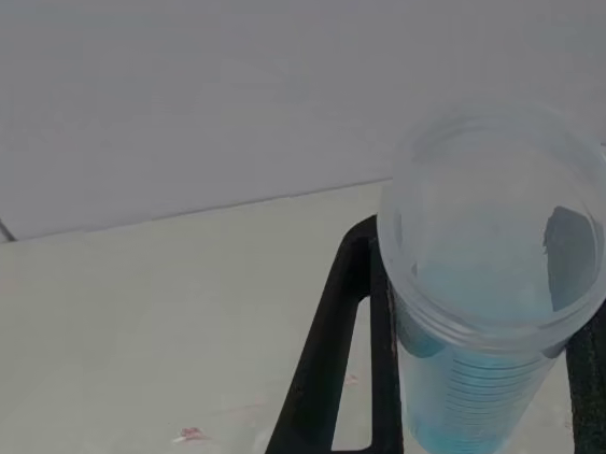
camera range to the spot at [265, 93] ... 364 mm.
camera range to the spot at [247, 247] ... 413 mm.
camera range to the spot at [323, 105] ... 375 mm.
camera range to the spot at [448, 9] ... 336 mm.
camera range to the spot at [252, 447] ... 334 mm.
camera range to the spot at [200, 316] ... 387 mm.
